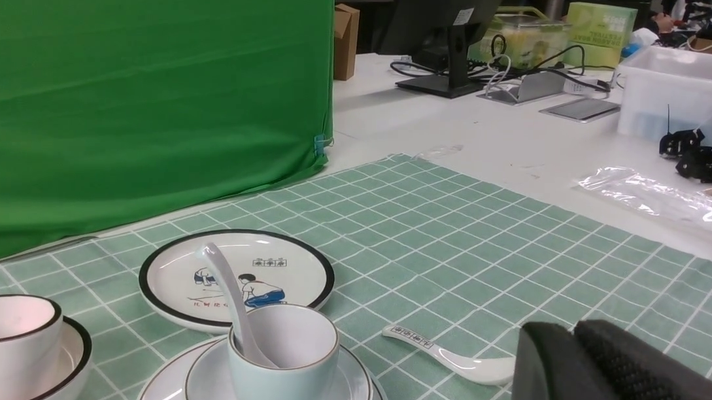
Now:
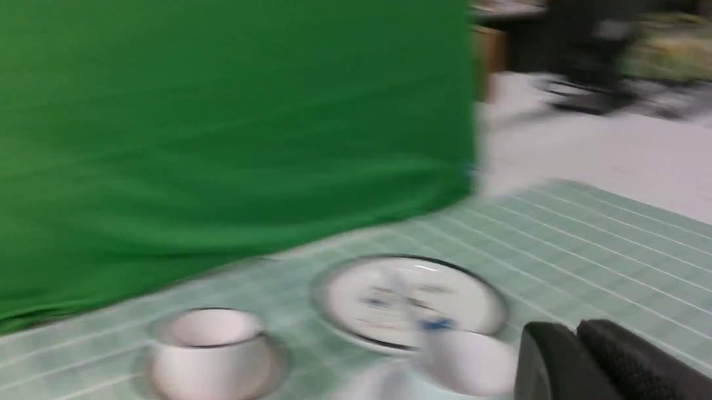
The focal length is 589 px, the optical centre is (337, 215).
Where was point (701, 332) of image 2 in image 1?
[511, 294]
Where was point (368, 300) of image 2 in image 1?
[194, 276]
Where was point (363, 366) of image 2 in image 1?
[183, 346]
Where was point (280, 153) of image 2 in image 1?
[99, 120]
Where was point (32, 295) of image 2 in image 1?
out of view
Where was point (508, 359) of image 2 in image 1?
[324, 331]
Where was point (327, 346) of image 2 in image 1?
[148, 326]
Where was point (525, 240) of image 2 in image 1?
[362, 212]
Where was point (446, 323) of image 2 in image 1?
[276, 297]
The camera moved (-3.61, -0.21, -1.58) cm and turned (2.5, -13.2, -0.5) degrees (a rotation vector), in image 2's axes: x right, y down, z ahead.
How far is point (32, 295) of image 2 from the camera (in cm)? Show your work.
In image 1: out of view, so can't triangulate
Depth by eye ≈ 60.8 cm
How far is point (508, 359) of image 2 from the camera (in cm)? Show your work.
In image 1: (324, 331)
Lens distortion: small
Corrected for the turn = (324, 331) rotated by (-2.5, 13.2, 0.5) degrees = (461, 361)
Shift in x = 461 - 508 = -47 px
Pixels from centre = 461 - 337 = 124 px
Depth = (focal length * move right - pixels from centre * move ahead) / shift = (589 * (-3.61) - 124 * (-1.58)) / (-47) = (-2126.29 - (-195.92)) / (-47) = -1930.37 / (-47) = 41.1 cm
